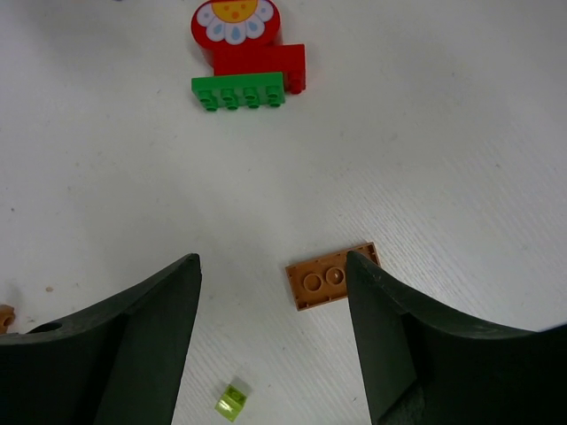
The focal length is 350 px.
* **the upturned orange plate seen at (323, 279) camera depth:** 24.7 cm
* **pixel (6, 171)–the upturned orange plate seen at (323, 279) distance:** 26.5 cm
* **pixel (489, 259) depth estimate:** 24.8 cm
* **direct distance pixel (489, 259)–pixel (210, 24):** 25.8 cm
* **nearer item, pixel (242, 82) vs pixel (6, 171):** Pixel (242, 82)
